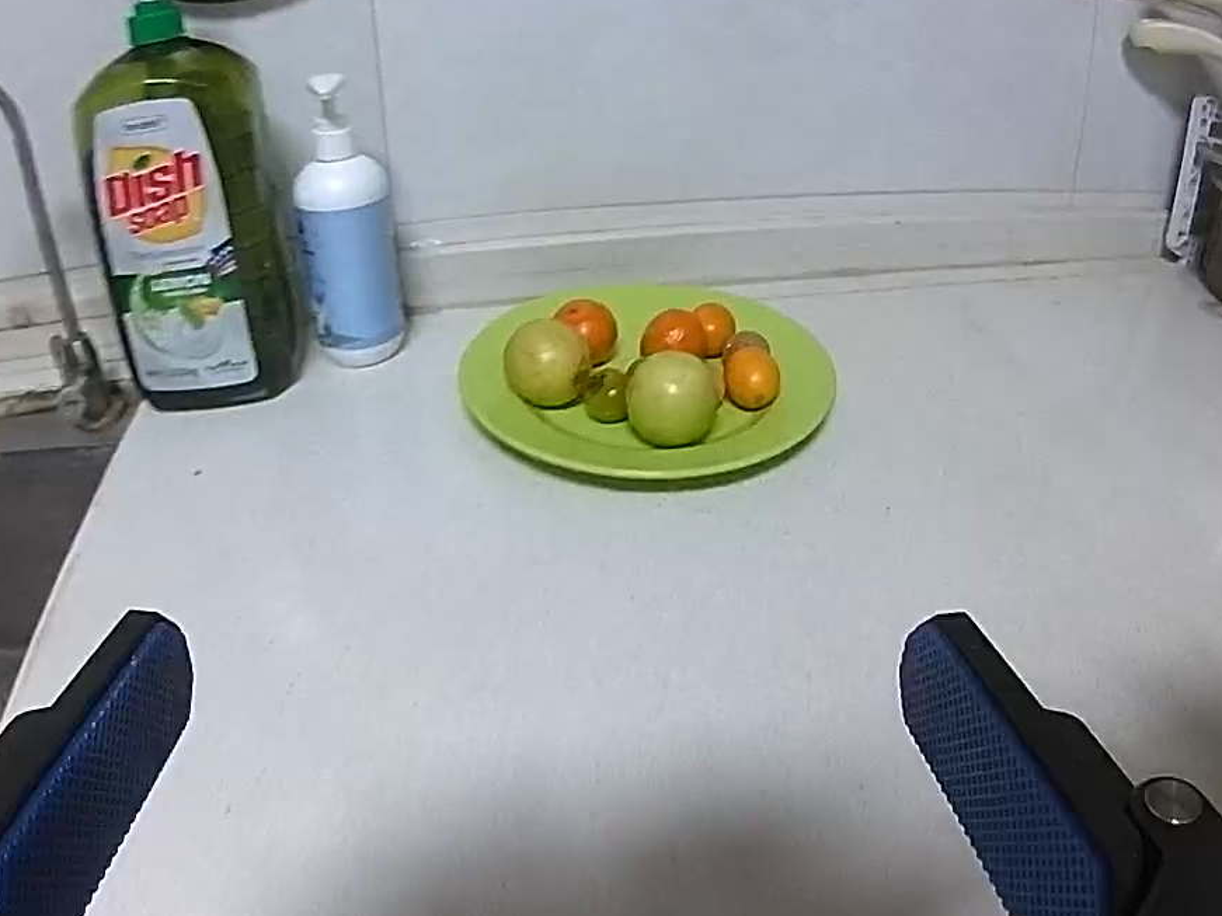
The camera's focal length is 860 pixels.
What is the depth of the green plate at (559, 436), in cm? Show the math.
Physical size ≈ 21.7 cm
Edges: (459, 384), (835, 384)
Size in pixels = 835 - 459 = 376 px
Depth = focal length * physical size / size in pixels = 860 * 21.7 / 376 = 49.6 cm
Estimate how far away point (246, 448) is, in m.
0.481
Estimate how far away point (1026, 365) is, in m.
0.526
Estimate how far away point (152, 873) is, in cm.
24.5
